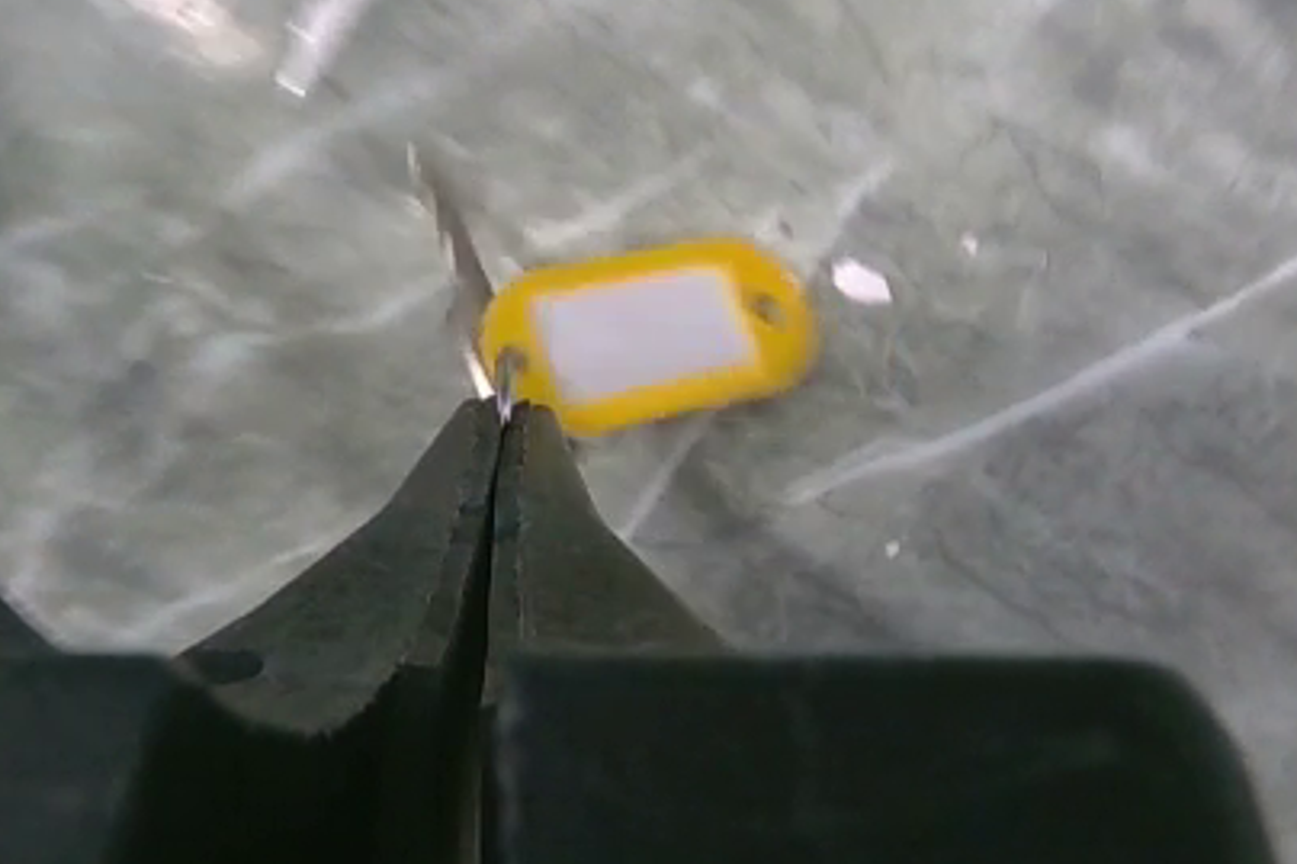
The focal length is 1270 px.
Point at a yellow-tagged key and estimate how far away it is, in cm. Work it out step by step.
Pixel: (685, 329)
Endpoints: (627, 254), (665, 417)
Apparent span = √((665 − 627)² + (417 − 254)²) = 167 px
Physical span ≈ 2.3 cm
Distance = focal length × physical span ÷ apparent span = 1270 × 2.3 ÷ 167 = 17.5 cm
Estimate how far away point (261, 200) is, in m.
0.198
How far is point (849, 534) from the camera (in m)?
0.180
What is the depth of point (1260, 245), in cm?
16.3
